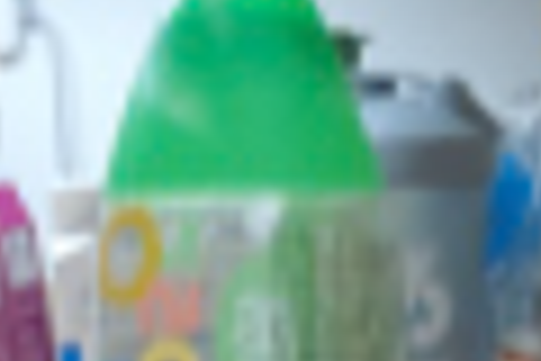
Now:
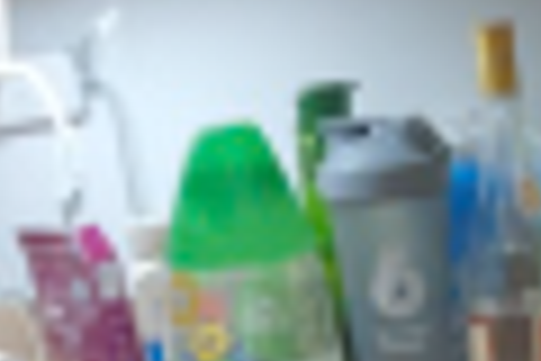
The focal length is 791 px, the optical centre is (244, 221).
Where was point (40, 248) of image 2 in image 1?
out of view
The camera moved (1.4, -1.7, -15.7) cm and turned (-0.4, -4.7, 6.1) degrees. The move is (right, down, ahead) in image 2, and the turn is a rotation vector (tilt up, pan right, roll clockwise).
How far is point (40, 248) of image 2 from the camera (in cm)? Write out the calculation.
In image 1: out of view, so can't triangulate
Estimated depth ≈ 68.3 cm
